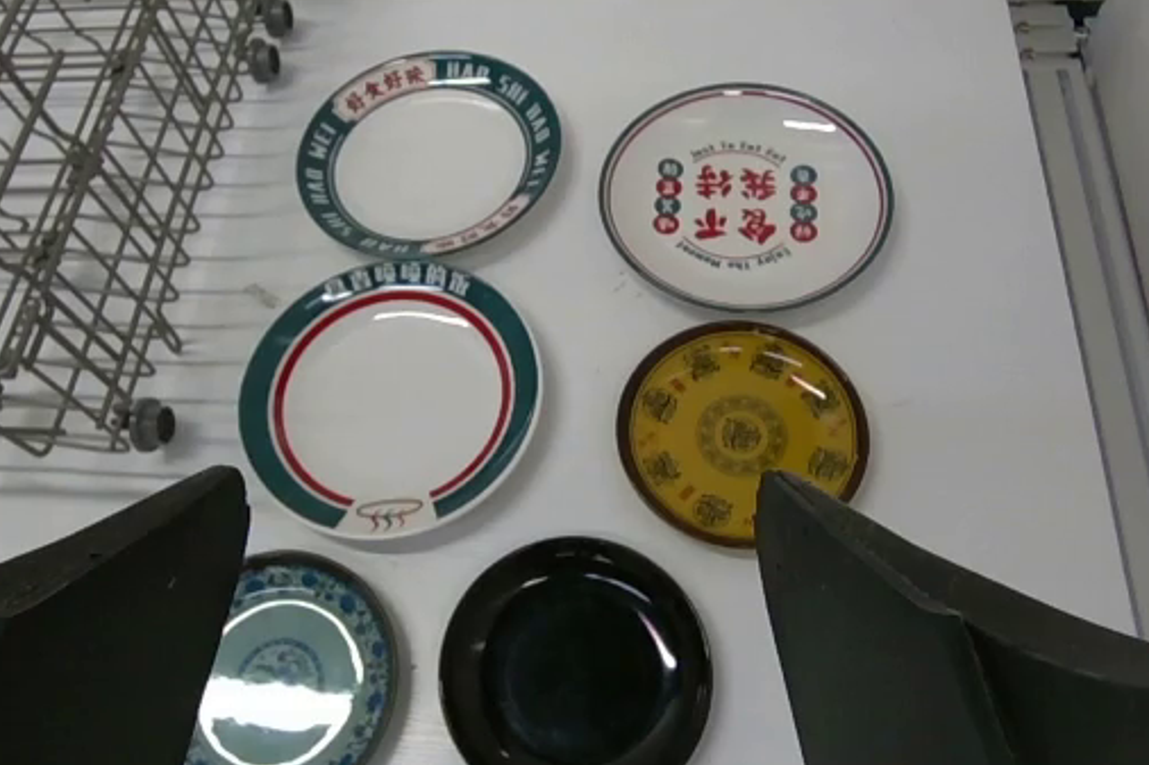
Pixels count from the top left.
- If the robot picked up the black plate at (573, 654), which way would it have to carry it in the image to reach the dish rack at (35, 212), down or up?
A: down
B: up
- B
- Is the green-rimmed plate at (391, 387) too wide to fit between gripper fingers opened all the way to 30 centimeters?
A: Yes
B: No
- B
- Is the black plate at (573, 654) on the right-hand or left-hand side of the green-rimmed plate at (391, 387) in this picture?
A: left
B: right
- B
- Camera directions only: what left/right, up/down and forward/back move takes the green-rimmed plate at (391, 387) to the dish rack at (35, 212)?
A: left by 29.2 centimeters, up by 13.4 centimeters, forward by 9.3 centimeters
B: left by 29.2 centimeters, down by 13.4 centimeters, forward by 9.3 centimeters
C: right by 29.2 centimeters, down by 13.4 centimeters, forward by 9.3 centimeters
D: right by 29.2 centimeters, up by 13.4 centimeters, forward by 9.3 centimeters
- A
